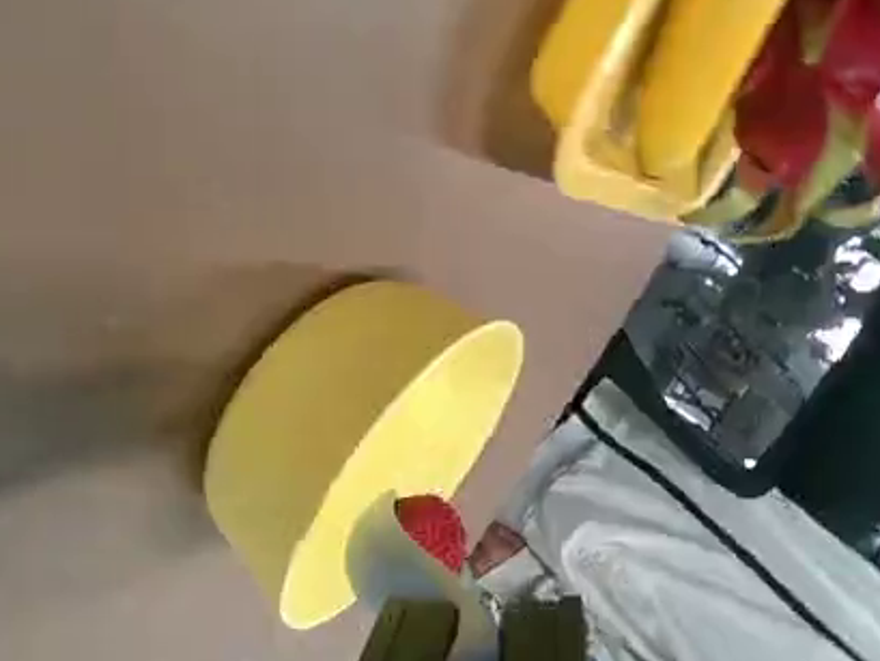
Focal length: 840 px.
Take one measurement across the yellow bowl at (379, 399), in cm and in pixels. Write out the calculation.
Physical span ≈ 9.6 cm
Edges: (239, 552), (462, 310)
Apparent span = √((462 - 239)² + (552 - 310)²) = 329 px
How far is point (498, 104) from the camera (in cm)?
27.3
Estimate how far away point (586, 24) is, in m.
0.257
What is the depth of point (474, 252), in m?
0.332
